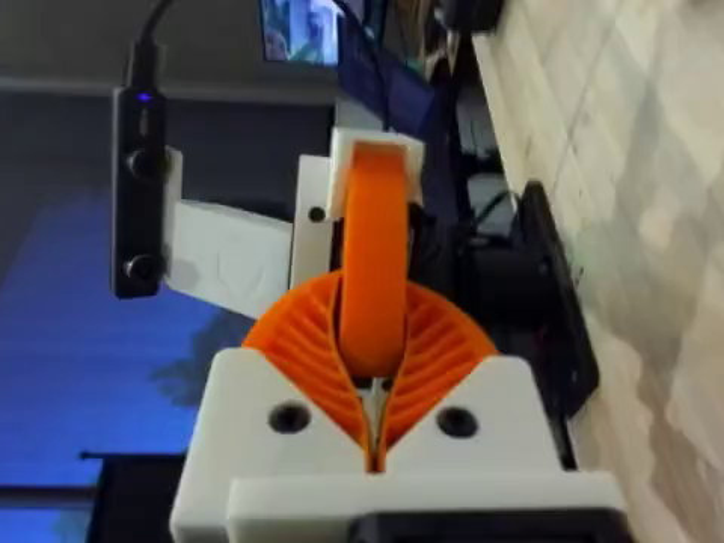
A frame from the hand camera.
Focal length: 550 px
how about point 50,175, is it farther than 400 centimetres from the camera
nope
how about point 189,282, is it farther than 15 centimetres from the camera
yep
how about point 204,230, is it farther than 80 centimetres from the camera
nope
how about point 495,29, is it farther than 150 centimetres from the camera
nope
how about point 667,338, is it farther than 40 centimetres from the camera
nope
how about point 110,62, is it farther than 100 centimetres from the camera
yep
